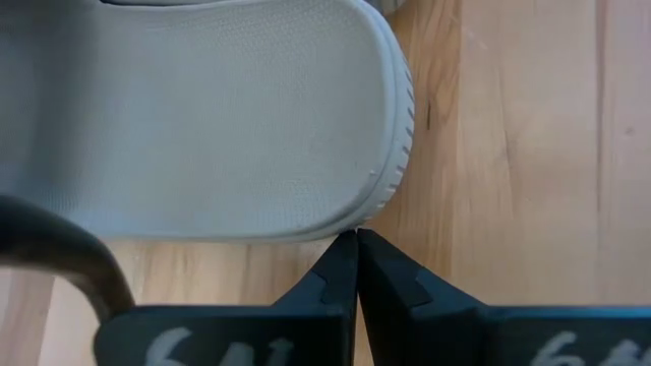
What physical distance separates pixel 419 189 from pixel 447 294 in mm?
61

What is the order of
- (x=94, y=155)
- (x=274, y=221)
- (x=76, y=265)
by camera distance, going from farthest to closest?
1. (x=94, y=155)
2. (x=274, y=221)
3. (x=76, y=265)

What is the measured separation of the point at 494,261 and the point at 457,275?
0.013 m

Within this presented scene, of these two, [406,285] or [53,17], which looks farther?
[53,17]

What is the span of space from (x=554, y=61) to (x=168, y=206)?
14.5 cm

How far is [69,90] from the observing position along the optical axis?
132 millimetres

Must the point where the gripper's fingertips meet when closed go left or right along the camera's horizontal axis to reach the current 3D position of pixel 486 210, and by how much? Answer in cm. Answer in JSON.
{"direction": "right", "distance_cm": 4.4}

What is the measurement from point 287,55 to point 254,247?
73mm

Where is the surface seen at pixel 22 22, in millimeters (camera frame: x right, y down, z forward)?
(-123, -66, 132)

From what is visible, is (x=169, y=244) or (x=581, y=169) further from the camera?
(x=169, y=244)

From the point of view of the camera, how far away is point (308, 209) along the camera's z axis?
10.1 cm

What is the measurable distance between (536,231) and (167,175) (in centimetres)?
12.9

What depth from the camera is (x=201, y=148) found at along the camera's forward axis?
117 mm

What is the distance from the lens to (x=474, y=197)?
0.114 metres

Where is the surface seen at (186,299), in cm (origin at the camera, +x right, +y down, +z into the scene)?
(-5.8, 4.7, 13.5)

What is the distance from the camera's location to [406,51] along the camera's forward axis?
5.05 inches

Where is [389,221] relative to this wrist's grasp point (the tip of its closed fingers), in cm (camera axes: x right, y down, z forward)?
(1.2, -0.6, 1.1)

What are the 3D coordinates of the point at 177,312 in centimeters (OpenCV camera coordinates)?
(-1.6, 1.3, 3.4)

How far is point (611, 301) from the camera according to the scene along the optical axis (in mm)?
100

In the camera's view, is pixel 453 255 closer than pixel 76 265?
No

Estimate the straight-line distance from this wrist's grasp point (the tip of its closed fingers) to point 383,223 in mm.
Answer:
16

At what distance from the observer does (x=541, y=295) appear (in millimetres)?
105

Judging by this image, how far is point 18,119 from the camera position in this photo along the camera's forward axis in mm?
132

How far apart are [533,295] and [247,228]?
9.5 centimetres

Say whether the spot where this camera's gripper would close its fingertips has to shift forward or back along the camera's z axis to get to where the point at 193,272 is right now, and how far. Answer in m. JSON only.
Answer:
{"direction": "forward", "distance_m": 0.027}

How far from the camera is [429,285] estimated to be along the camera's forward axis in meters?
0.065

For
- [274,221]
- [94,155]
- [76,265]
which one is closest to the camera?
[76,265]
